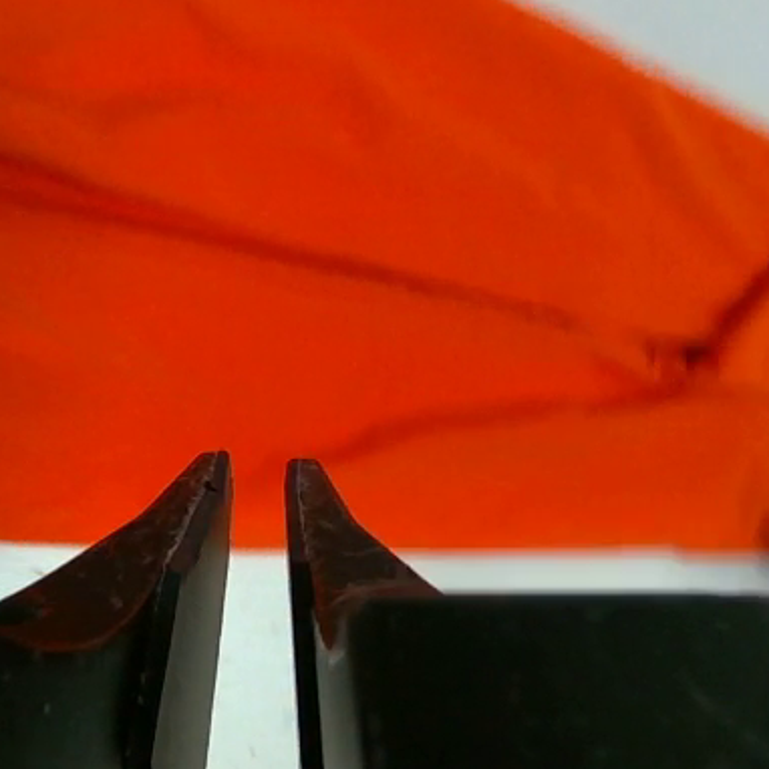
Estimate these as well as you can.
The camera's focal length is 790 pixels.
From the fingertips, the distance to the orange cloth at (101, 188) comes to 4.9 in.
